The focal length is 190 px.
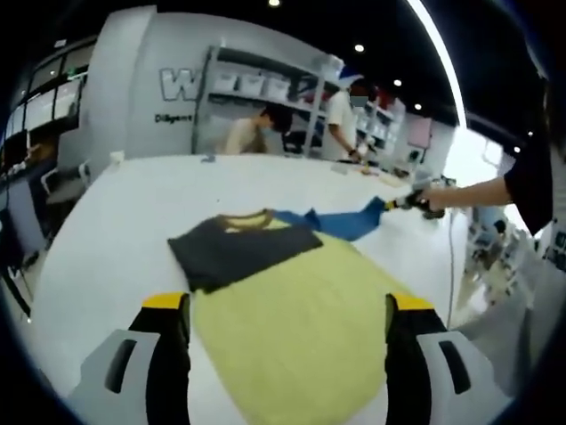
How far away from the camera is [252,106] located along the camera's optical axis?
249.6 cm

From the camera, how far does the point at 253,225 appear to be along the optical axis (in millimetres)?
422

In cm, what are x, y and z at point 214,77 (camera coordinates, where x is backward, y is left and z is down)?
(-159.7, 76.9, -147.7)

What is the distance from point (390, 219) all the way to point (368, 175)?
86.6cm

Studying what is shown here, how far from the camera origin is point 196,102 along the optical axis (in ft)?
6.759

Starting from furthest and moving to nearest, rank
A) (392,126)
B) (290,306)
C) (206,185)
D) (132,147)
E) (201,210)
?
(392,126) → (132,147) → (206,185) → (201,210) → (290,306)

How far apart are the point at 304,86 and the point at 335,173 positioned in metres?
2.526

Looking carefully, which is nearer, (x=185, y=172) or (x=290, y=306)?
(x=290, y=306)

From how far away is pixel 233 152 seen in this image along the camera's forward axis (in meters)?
1.239

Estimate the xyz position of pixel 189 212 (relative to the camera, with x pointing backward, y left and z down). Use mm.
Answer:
(-426, 231, 0)

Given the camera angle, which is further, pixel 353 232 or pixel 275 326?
pixel 353 232

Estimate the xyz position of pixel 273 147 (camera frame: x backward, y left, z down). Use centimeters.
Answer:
(-228.3, 12.0, -81.5)

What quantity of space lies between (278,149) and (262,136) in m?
0.857

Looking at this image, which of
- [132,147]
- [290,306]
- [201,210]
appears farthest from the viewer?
[132,147]

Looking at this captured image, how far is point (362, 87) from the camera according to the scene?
1325 millimetres

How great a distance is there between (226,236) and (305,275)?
6.77 inches

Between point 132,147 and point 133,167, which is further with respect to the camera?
point 132,147

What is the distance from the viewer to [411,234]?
55.9 cm

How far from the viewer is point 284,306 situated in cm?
24.9

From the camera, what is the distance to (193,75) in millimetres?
1818

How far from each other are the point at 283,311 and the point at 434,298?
34.7 cm

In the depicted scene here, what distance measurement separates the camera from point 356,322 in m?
0.237

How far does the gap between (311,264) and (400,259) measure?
259mm
